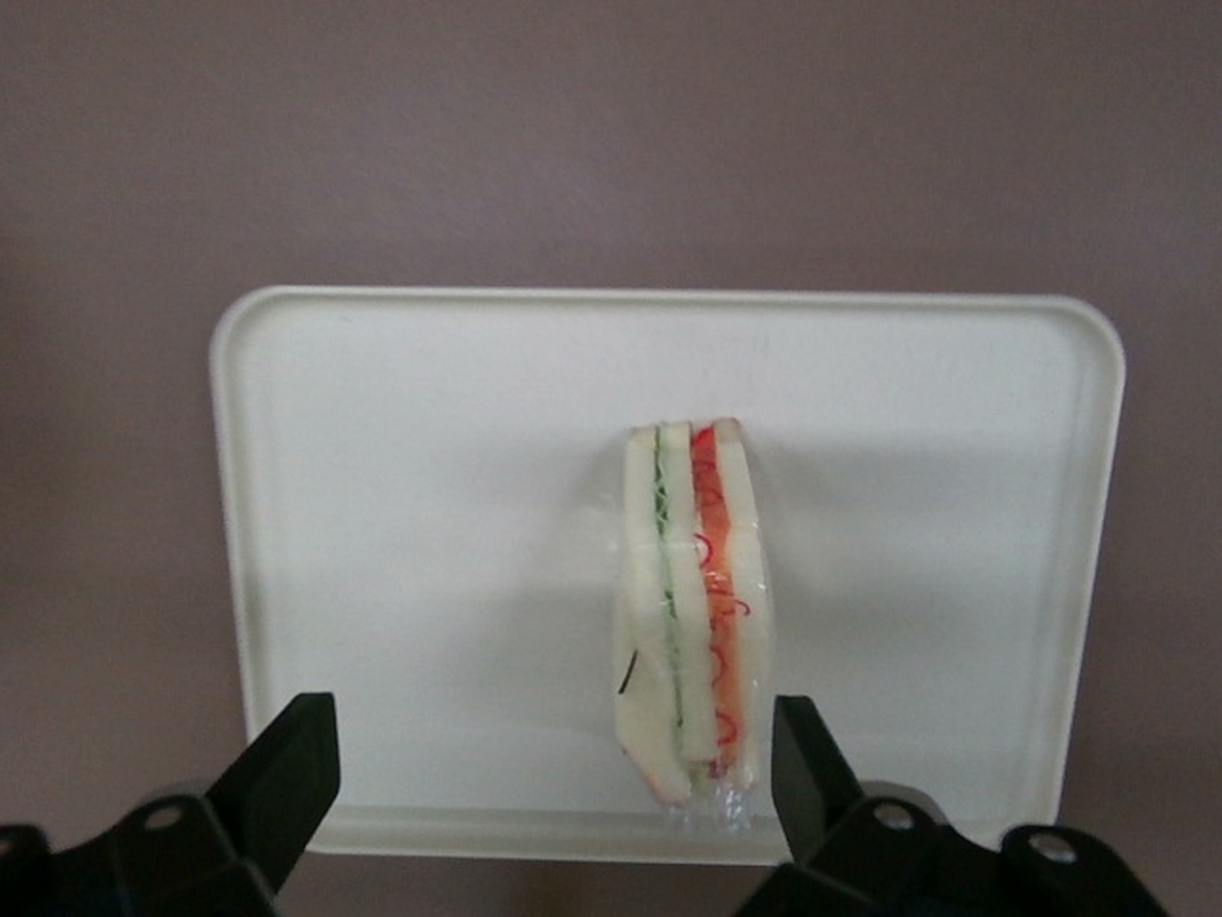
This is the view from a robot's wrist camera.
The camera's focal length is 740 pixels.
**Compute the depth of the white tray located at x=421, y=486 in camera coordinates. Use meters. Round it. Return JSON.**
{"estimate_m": 0.33}

